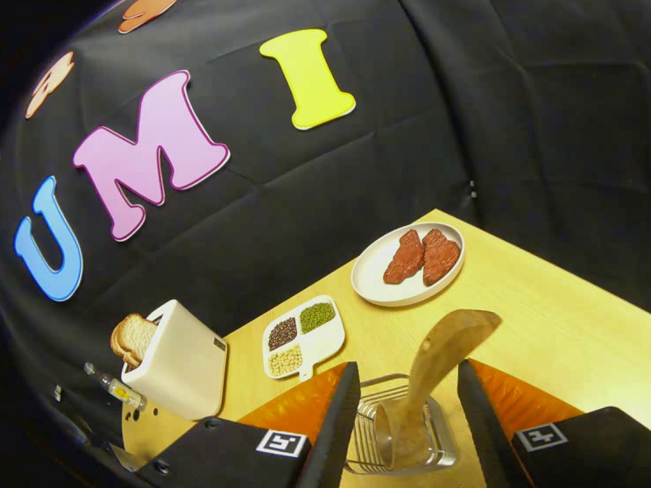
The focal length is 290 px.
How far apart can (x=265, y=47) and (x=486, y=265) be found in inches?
28.66

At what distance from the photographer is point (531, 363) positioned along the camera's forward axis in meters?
0.204

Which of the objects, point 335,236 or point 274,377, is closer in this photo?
point 274,377

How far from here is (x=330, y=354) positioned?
1.217 ft

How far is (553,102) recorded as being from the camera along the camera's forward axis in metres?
0.409

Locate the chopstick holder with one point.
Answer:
[440,441]

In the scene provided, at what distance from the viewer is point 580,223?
505 mm

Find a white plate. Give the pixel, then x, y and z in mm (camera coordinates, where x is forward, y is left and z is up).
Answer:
(376, 272), at (482, -88, -57)

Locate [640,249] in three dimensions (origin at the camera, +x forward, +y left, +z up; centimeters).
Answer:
(35.2, -75.7, -1.8)

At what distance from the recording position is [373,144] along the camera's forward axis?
661 millimetres

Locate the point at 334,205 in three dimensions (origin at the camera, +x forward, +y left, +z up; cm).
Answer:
(67.9, -1.9, 10.6)

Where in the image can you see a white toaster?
(177, 371)

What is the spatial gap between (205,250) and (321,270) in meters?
0.299

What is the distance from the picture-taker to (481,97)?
0.567 m

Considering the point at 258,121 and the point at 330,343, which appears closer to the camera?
the point at 330,343

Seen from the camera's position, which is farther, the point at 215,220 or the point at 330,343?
the point at 215,220

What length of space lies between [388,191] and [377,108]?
0.833 feet

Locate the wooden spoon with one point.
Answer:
(436,368)

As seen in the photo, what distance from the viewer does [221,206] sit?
60.8cm

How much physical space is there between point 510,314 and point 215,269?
0.610 m

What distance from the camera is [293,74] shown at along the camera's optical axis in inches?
21.98

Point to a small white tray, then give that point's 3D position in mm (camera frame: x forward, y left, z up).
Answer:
(304, 340), at (424, 40, -171)
